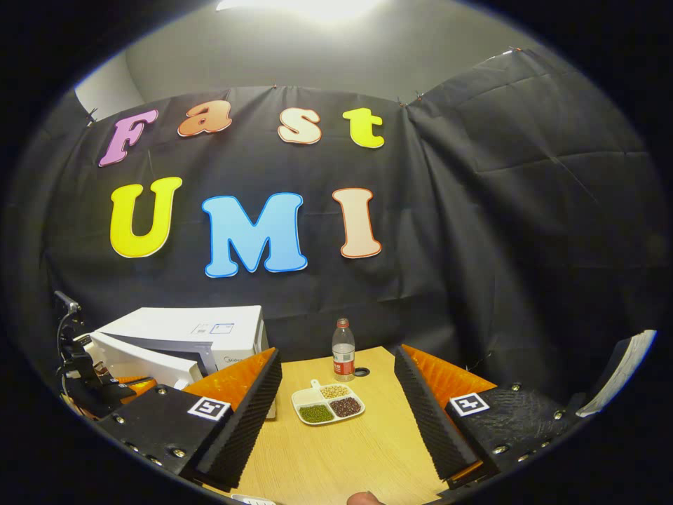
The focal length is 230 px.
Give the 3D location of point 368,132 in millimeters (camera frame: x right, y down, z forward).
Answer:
(144, -617, 875)

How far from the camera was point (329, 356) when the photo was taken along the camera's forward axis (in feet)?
2.431

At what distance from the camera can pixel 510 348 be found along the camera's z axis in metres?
0.543

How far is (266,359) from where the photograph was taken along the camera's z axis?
126 mm

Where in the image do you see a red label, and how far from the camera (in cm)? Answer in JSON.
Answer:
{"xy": [343, 369], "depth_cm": 54.3}

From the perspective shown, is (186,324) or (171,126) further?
(171,126)

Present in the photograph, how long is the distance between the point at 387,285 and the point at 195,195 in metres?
0.798

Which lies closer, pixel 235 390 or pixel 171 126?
pixel 235 390

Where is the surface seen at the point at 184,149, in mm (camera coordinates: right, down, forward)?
(-577, -451, 623)

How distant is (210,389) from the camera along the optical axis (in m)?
0.079

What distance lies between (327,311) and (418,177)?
71.8cm

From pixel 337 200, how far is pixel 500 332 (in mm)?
817

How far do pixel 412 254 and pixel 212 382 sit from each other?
2.753 feet

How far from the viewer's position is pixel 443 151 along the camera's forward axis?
30.74 inches

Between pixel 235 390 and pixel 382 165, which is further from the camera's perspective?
pixel 382 165

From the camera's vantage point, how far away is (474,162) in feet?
2.155

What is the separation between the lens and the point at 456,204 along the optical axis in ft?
2.521

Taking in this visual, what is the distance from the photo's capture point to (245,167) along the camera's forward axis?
27.79 inches
